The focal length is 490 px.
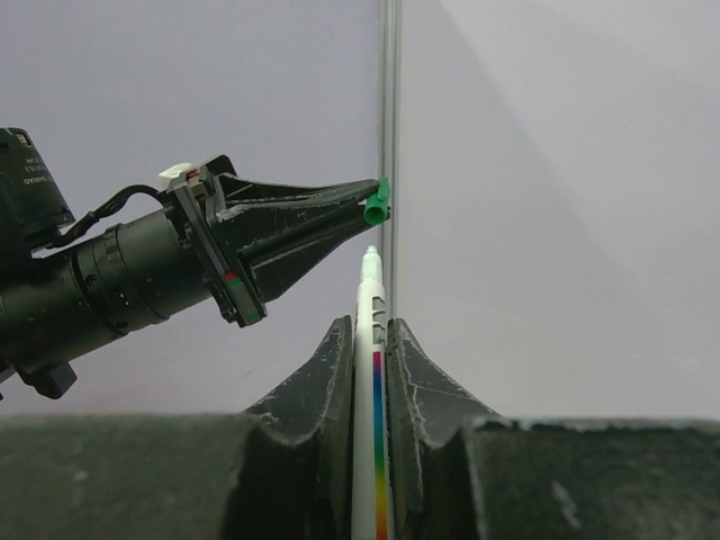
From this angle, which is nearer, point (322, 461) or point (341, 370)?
point (322, 461)

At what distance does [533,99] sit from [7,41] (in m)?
0.694

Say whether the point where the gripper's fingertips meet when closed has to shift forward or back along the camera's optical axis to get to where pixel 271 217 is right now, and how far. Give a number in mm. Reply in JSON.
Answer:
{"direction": "forward", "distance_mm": 87}

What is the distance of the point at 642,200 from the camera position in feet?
2.086

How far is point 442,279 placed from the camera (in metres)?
0.905

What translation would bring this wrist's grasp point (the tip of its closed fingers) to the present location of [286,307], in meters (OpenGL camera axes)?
(-0.132, -0.049, -0.709)

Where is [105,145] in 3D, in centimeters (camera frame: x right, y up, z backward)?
(-32.9, 16.0, -63.6)

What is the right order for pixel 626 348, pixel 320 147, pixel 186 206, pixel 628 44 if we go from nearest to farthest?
pixel 186 206 < pixel 628 44 < pixel 626 348 < pixel 320 147

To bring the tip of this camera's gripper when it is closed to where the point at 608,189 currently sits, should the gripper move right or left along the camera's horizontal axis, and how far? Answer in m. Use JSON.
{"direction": "right", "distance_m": 0.344}

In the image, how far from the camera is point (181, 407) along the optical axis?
760mm

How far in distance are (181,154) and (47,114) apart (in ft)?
0.531

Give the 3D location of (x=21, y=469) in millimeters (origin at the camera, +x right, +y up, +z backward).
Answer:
(-23, -13, -33)

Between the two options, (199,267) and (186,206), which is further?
(199,267)

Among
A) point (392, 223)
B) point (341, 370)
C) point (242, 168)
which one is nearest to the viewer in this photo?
point (341, 370)

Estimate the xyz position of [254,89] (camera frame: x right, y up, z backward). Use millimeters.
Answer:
(-161, 278, -753)

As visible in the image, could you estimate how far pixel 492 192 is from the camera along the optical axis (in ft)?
2.628

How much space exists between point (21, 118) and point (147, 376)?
14.62 inches

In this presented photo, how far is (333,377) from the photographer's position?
0.314 feet

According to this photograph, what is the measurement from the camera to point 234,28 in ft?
2.363

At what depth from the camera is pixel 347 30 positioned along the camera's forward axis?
83.7cm

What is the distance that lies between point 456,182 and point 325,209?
25.46 inches

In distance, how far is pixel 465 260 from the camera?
86.1 cm

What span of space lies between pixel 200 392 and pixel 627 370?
0.645m

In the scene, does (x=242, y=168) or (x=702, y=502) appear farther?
(x=242, y=168)

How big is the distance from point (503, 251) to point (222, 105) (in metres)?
0.497

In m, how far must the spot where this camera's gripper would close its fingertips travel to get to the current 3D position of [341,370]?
0.049

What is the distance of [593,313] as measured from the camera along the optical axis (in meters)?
0.706
